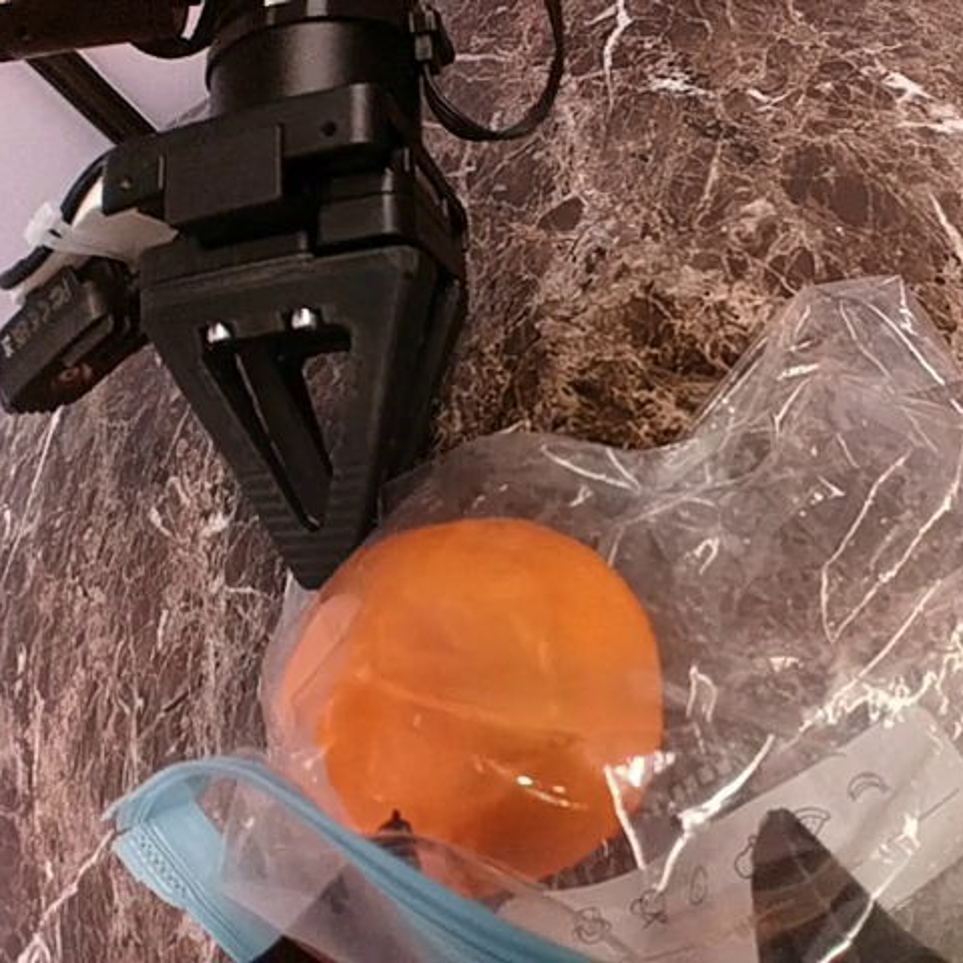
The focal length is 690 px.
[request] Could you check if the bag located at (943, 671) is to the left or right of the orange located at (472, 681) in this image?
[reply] Right
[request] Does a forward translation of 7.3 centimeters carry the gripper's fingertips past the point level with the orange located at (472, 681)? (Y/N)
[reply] Y
